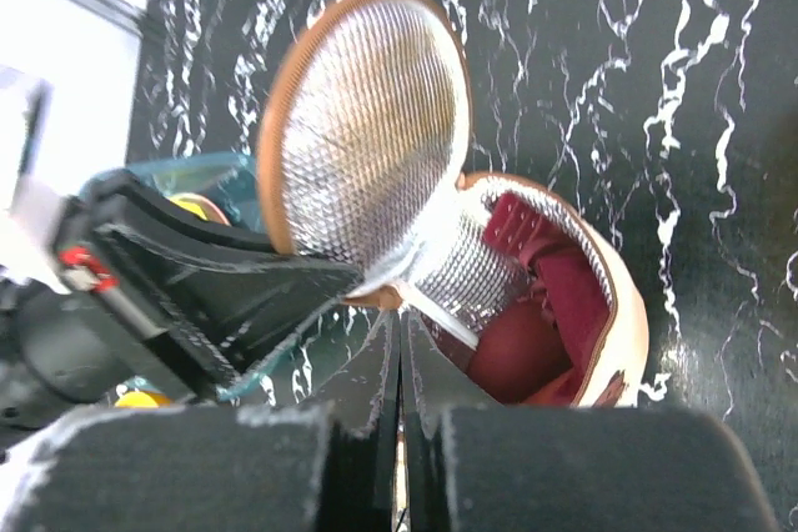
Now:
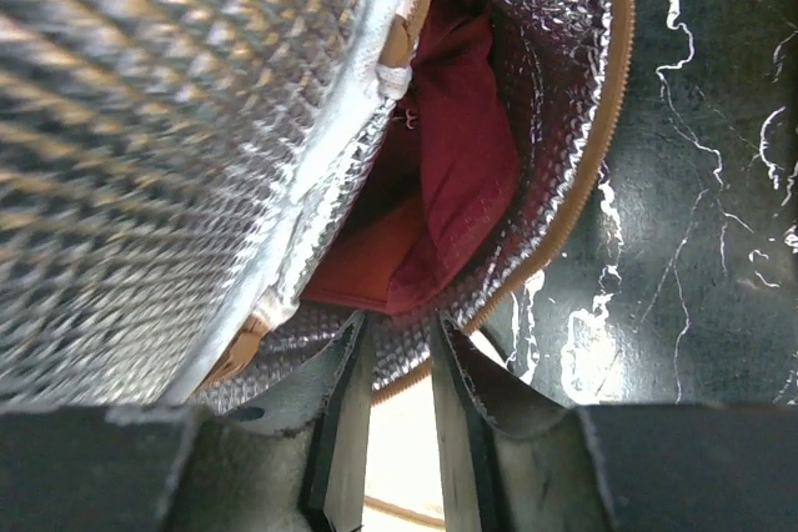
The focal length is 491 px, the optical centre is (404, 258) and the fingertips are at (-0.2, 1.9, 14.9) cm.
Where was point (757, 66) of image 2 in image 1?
[782, 221]
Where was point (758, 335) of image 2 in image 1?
[790, 422]
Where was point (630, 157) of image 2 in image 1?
[688, 272]
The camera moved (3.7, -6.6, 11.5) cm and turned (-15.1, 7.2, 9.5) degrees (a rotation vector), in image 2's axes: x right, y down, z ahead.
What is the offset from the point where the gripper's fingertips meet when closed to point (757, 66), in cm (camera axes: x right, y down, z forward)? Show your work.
Same point in image 1: (782, 221)
Lens distortion: small
With the camera's turn undone = (782, 221) rotated by (15.1, -7.2, -9.5) degrees = (693, 37)
Parallax in x = 693 − 757 = -64 px
Pixels from centre = 693 − 404 = 289 px
Depth = (focal length × move right − pixels from centre × move ahead) / parallax = (491 × 3.7 − 289 × 11.5) / (-64) = (1816.7 − 3323.5) / (-64) = -1506.8 / (-64) = 23.5 cm
Right of the camera ≈ 17.2 cm
Down from the camera ≈ -9.3 cm
Offset = (right, down, depth) − fingertips = (17.2, -9.3, 23.5) − (-0.2, 1.9, 14.9) = (17.4, -11.2, 8.6) cm
Is that point where the fingertips would close? no
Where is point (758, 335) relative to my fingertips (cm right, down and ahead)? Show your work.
Same point in image 1: (790, 422)
Lens distortion: small
With the camera's turn undone = (790, 422) rotated by (15.1, -7.2, -9.5) degrees = (697, 227)
Parallax in y = 227 − 335 = -108 px
Pixels from centre = 227 − 258 = -31 px
Depth = (focal length × move down − pixels from centre × move ahead) / parallax = (491 × (-6.6) − (-31) × 11.5) / (-108) = (-3240.6 − (-356.5)) / (-108) = -2884.1 / (-108) = 26.7 cm
Right of the camera ≈ 19.6 cm
Down from the camera ≈ 4.2 cm
Offset = (right, down, depth) − fingertips = (19.6, 4.2, 26.7) − (-0.2, 1.9, 14.9) = (19.8, 2.3, 11.8) cm
Is that point where the fingertips would close? no
